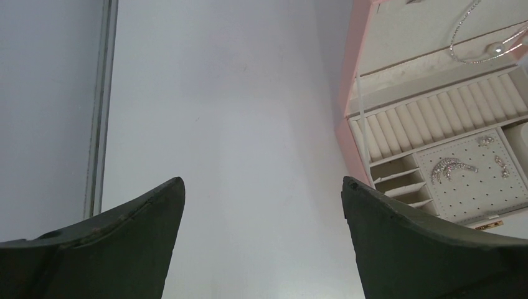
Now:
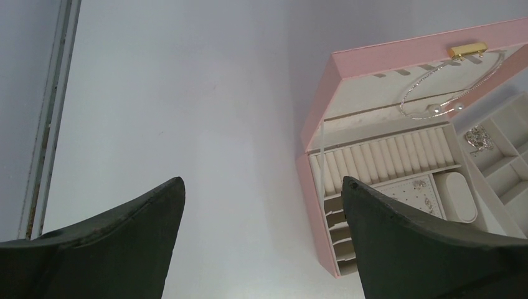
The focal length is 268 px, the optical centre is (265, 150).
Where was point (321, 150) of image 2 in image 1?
[361, 112]
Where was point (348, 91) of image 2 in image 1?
[383, 28]
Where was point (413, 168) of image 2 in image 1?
[474, 123]
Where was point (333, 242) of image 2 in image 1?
hidden
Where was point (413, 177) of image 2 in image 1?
[476, 133]
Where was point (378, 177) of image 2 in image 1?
[432, 137]
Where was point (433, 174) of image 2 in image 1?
[502, 128]
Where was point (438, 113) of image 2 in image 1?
[500, 52]
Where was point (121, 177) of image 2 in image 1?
[164, 165]
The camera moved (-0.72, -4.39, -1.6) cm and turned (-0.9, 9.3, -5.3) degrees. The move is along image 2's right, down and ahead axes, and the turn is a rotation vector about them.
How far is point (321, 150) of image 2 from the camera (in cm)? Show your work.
Match in image 1: (361, 112)
Lens distortion: small
Corrected for the turn = (361, 112) rotated by (0.9, -9.3, 5.3) degrees = (318, 116)
Shift in y = 116 - 150 = -34 px
Pixels from centre = 116 - 150 = -34 px
Depth = (focal length * move down - pixels from centre * move ahead) / shift = (268 * (-4.39) - (-34) * (-1.6)) / (-34) = (-1176.52 - 54.4) / (-34) = -1230.92 / (-34) = 36.2 cm
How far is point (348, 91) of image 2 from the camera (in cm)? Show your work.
Match in image 1: (383, 28)
Lens distortion: small
Corrected for the turn = (383, 28) rotated by (0.9, -9.3, 5.3) degrees = (345, 39)
Shift in y = 39 - 91 = -52 px
Pixels from centre = 39 - 150 = -111 px
Depth = (focal length * move down - pixels from centre * move ahead) / shift = (268 * (-4.39) - (-111) * (-1.6)) / (-52) = (-1176.52 - 177.6) / (-52) = -1354.12 / (-52) = 26.0 cm
